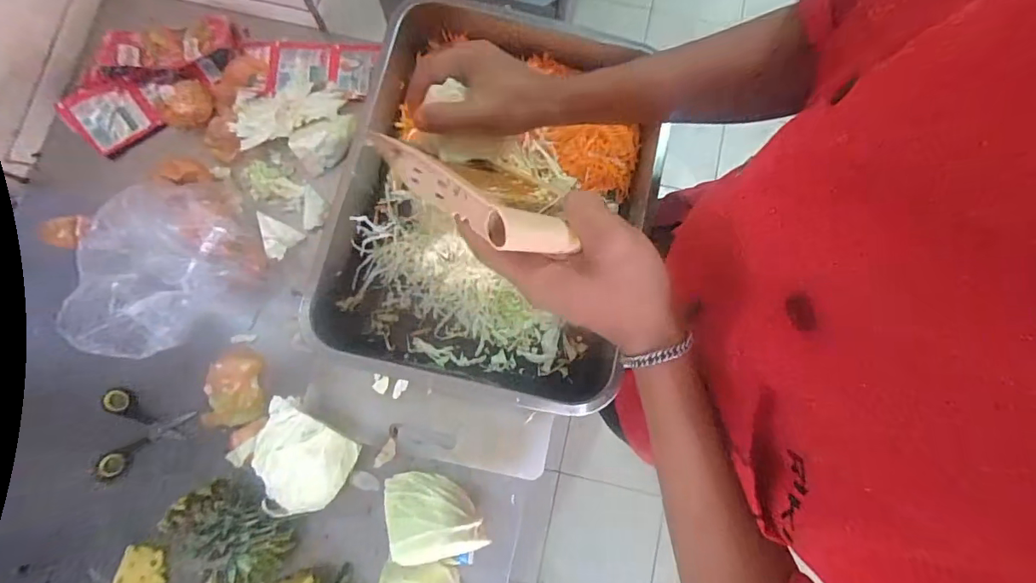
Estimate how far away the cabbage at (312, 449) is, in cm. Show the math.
Endpoints: (256, 436), (339, 492)
Actual span ≈ 10.7 cm
Span in the image = √((339 - 256)² + (492 - 436)²) = 100 px
Focal length ≈ 490 px
Distance = focal length × actual span / span in the image = 490 × 10.7 / 100 = 52.4 cm
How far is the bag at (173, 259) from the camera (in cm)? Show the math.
Endpoints: (64, 299), (264, 299)
Actual span ≈ 21.6 cm
Span in the image = 264 - 64 = 200 px
Distance = focal length × actual span / span in the image = 490 × 21.6 / 200 = 52.9 cm
